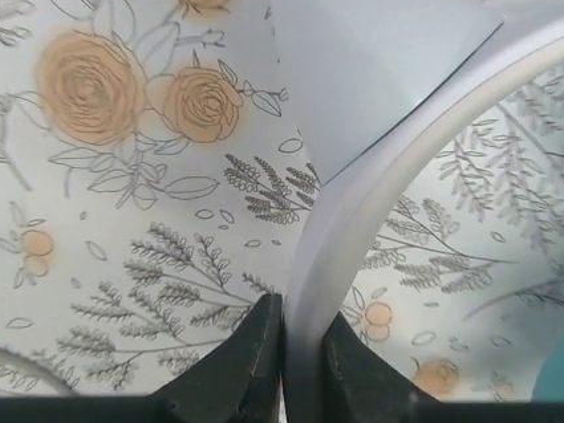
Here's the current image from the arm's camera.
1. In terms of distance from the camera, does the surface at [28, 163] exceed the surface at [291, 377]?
yes
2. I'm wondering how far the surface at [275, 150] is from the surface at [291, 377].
9.5 cm
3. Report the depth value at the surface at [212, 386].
8.2 cm
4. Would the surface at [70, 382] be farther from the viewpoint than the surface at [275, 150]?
yes
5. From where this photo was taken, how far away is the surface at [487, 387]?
20.9 cm
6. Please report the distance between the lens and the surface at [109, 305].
21.5 cm
